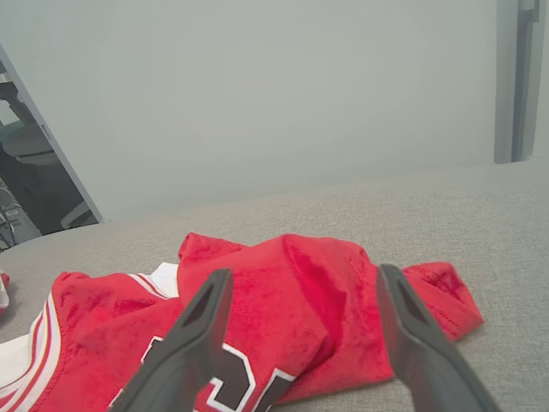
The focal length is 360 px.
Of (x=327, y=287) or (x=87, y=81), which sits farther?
(x=87, y=81)

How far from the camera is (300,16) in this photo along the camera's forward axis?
0.591m

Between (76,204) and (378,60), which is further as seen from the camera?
(76,204)

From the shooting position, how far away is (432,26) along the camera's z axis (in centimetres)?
55.8

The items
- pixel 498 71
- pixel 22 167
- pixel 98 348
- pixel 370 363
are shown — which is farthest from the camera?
pixel 22 167

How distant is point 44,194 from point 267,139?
36.23 inches

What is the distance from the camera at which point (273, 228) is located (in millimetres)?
383

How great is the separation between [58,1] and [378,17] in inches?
22.31

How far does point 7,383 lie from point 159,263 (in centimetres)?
16.4

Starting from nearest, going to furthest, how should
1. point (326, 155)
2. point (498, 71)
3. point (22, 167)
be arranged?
point (498, 71), point (326, 155), point (22, 167)

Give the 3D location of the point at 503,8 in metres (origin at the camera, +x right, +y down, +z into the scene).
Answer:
(0.355, -0.307, 0.521)

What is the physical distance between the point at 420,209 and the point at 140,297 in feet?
0.845

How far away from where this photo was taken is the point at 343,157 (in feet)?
2.285

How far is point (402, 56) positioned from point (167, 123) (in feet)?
1.524

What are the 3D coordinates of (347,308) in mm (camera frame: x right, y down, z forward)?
(44, 61, 207)

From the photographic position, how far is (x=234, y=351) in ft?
0.617

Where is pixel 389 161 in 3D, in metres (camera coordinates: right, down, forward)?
(0.226, -0.087, 0.681)

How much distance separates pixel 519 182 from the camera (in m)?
0.334

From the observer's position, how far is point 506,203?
305 millimetres

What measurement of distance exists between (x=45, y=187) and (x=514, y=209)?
1348 millimetres

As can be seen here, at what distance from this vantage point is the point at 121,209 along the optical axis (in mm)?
877

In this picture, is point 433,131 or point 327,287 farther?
point 433,131

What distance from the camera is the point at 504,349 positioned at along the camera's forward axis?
18.8 cm
